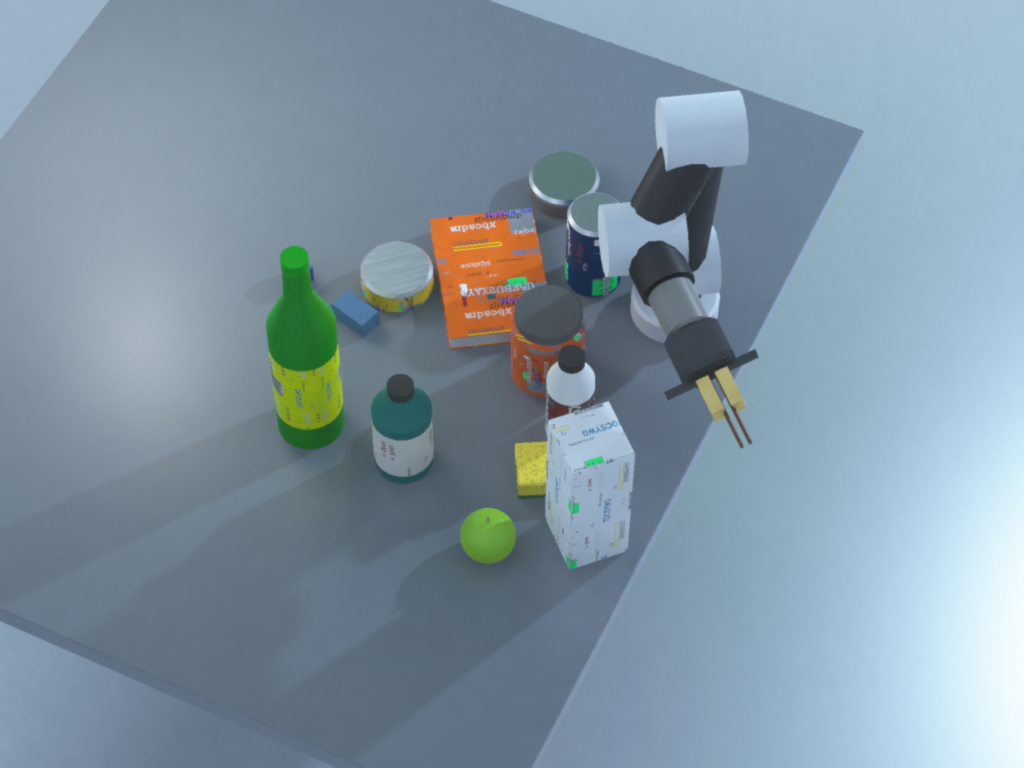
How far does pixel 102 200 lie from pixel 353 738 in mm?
799

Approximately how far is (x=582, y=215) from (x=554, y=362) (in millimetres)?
183

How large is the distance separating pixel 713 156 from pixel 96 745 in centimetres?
124.4

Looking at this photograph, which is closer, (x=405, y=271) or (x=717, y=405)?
(x=717, y=405)

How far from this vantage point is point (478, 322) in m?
2.979

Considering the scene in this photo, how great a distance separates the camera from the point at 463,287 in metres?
3.008

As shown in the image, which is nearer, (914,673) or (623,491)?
(623,491)

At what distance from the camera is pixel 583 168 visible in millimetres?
3098

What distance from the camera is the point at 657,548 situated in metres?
3.536

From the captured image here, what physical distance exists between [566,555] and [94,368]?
23.67 inches

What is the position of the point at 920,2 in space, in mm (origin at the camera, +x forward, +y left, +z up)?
(4141, -658, 615)

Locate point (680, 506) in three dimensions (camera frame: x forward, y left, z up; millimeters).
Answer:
(3576, -234, -170)

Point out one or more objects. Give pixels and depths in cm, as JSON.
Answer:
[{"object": "box", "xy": [589, 485], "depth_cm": 268.4}, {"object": "book", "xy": [485, 272], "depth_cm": 302.2}]

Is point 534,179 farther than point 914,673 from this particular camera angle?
No

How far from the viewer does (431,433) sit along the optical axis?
2.837 meters

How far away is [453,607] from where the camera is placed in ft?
9.124

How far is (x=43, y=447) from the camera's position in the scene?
290.0 centimetres

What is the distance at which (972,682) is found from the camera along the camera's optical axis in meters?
3.416
